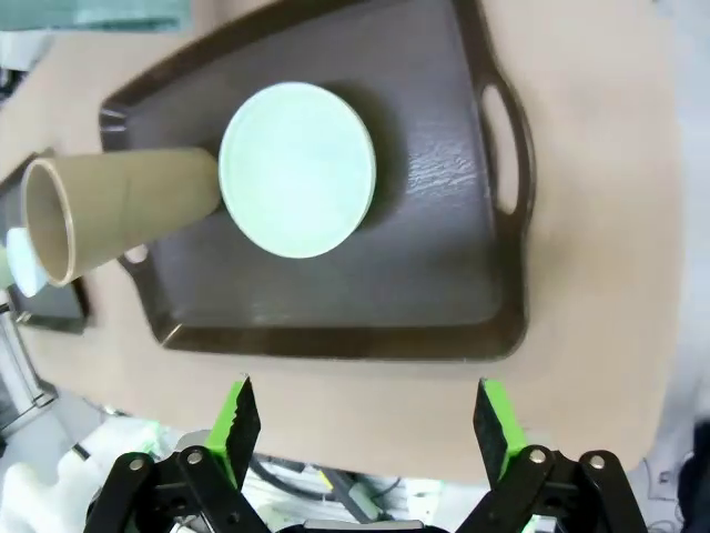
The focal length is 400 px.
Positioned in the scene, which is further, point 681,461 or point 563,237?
point 681,461

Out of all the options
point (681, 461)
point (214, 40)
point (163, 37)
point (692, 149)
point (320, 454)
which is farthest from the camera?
point (681, 461)

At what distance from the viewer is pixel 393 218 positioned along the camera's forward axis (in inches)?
11.57

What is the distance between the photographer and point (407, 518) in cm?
59.2

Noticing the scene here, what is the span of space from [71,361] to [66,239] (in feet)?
1.71

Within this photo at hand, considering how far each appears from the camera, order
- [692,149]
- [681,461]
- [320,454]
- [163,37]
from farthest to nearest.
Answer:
[681,461]
[320,454]
[163,37]
[692,149]

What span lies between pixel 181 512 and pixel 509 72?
28.7 cm

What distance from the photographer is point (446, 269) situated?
29.2 centimetres

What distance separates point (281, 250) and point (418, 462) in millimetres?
252

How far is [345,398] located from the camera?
375 millimetres

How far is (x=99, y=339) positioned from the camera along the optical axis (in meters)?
0.54

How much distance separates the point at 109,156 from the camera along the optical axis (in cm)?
23.9

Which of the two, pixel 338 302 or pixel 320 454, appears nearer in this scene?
pixel 338 302

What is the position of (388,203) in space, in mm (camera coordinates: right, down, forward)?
(24, -52, 291)

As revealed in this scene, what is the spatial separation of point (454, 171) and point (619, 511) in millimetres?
236

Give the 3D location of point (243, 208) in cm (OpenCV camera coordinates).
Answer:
(-8.0, -4.7, 27.7)

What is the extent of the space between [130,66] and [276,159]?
0.24m

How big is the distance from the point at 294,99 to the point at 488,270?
179 mm

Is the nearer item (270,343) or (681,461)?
(270,343)

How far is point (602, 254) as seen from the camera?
24.6 cm

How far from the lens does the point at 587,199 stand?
24.0cm

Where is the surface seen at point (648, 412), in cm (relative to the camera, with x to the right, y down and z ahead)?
(24.8, 11.6, 26.4)

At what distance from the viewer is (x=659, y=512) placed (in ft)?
4.03
